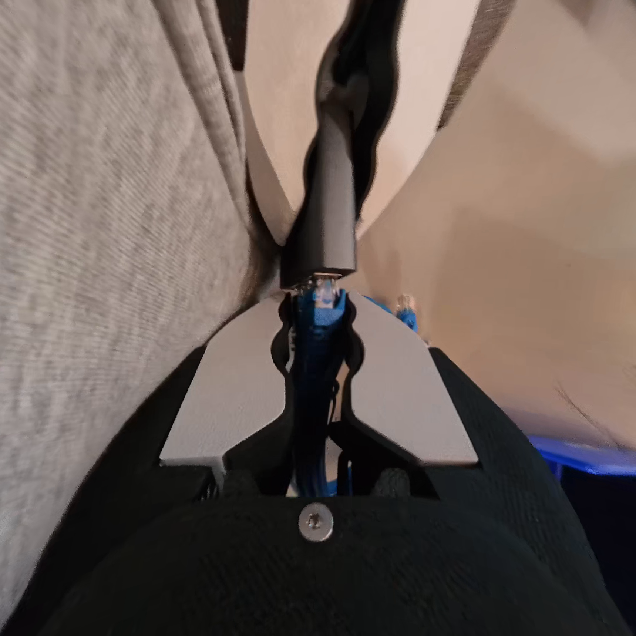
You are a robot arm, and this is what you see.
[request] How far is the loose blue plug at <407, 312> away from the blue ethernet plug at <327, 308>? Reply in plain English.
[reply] Approximately 117 millimeters.
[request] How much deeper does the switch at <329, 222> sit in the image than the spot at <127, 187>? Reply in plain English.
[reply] Around 50 millimeters deeper.
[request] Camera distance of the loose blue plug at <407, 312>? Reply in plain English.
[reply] Estimated at 210 millimeters.
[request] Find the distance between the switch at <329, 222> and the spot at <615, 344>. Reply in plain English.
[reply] That's roughly 358 millimeters.
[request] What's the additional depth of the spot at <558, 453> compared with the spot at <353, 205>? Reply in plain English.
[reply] 44 millimeters, approximately.
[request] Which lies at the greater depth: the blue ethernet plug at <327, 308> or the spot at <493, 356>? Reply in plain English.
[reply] Farther: the spot at <493, 356>
